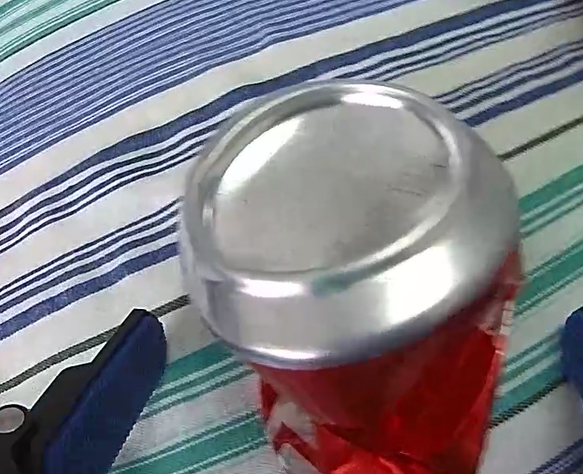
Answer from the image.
- Depth reading at the spot at (281, 331) (millimeters)?
- Around 74 millimeters.
- Depth reading at the spot at (365, 147) (millimeters)?
- Around 85 millimeters.
- Depth reading at the spot at (284, 12) (millimeters)?
- Around 171 millimeters.
- Depth reading at the spot at (221, 220) (millimeters)?
- Around 86 millimeters.
- Depth reading at the spot at (191, 466) (millimeters)?
- Around 109 millimeters.
